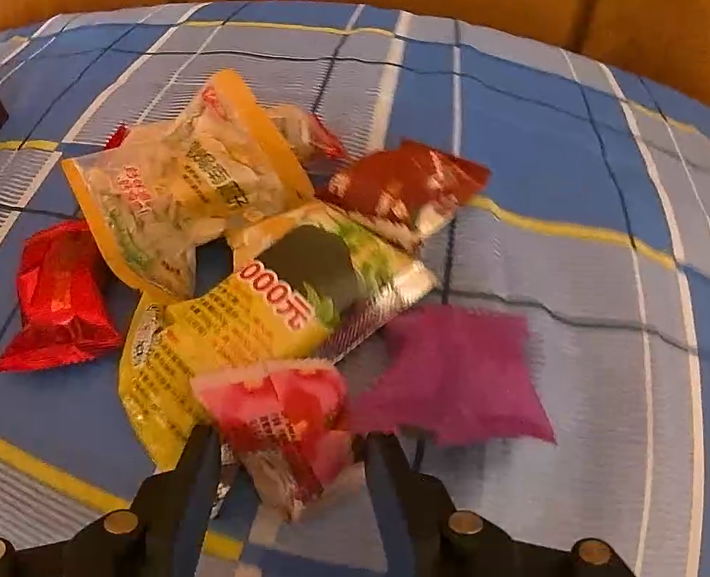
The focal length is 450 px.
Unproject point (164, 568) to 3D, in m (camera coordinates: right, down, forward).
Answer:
(-0.031, 0.048, 0.061)

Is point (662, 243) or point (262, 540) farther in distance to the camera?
point (662, 243)

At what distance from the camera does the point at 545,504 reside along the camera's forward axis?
0.129 metres

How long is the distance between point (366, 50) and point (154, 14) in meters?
0.196

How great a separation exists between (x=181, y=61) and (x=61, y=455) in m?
0.254

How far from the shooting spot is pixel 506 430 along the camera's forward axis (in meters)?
0.120

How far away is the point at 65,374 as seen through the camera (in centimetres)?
14.1

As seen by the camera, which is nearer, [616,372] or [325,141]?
[616,372]

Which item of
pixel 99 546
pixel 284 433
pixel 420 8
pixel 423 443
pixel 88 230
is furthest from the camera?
pixel 420 8

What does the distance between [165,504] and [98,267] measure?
0.366 ft

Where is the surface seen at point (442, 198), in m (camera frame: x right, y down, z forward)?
(0.035, -0.036, 0.175)

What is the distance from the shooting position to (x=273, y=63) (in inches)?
10.13

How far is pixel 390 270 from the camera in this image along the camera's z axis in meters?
0.157

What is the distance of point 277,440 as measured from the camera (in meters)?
0.113

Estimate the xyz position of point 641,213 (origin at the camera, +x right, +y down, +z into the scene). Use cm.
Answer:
(15.9, -4.3, 20.9)

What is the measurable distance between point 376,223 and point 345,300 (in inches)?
1.32

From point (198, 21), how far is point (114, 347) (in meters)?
0.281

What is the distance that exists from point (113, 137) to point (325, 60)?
0.140m

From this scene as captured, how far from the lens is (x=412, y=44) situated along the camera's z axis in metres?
0.279

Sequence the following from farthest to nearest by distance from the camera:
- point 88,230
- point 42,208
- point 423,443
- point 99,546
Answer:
point 42,208
point 88,230
point 423,443
point 99,546

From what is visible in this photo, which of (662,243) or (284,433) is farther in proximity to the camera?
(662,243)

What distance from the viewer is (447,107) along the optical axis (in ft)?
0.778

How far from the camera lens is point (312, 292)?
143mm
